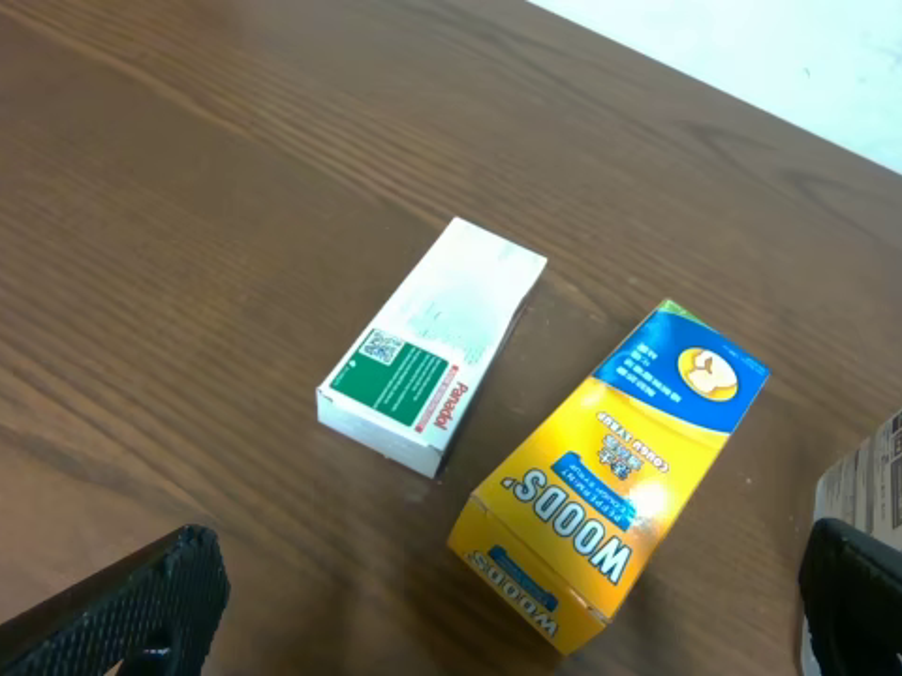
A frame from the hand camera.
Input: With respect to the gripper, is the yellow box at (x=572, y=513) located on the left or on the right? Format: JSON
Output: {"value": "right"}
